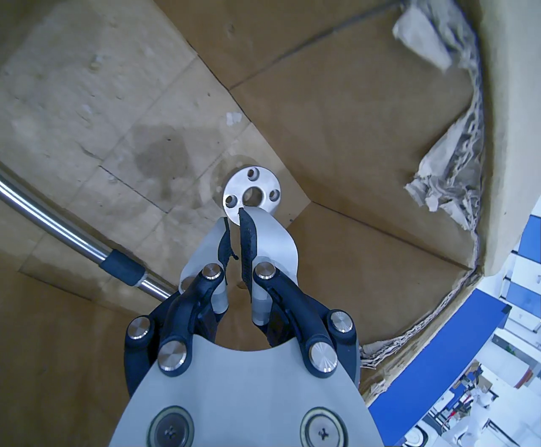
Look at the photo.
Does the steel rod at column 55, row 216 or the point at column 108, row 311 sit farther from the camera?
the point at column 108, row 311

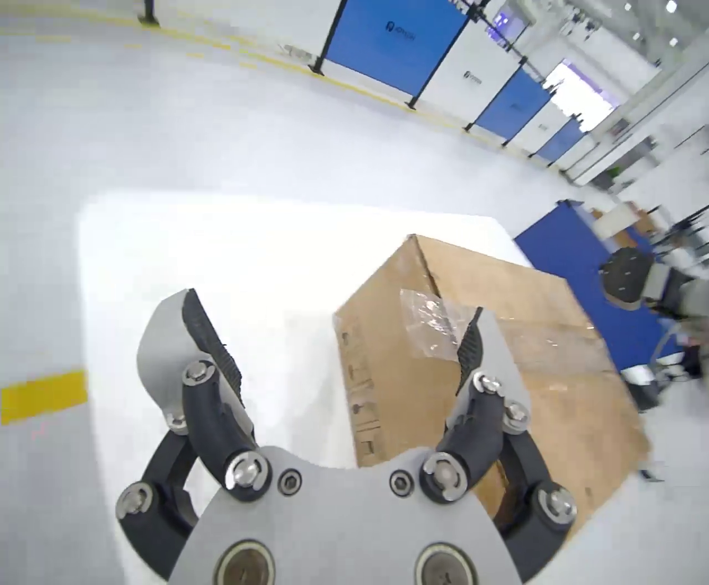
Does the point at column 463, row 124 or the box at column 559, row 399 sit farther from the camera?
the point at column 463, row 124

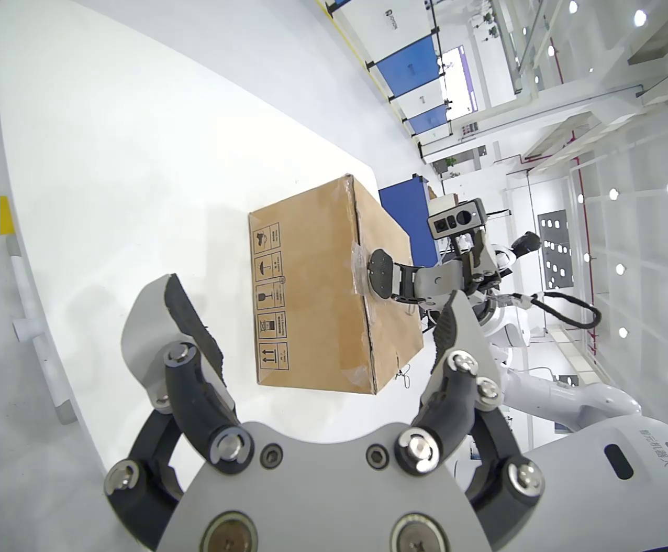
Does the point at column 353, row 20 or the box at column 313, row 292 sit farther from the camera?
the point at column 353, row 20

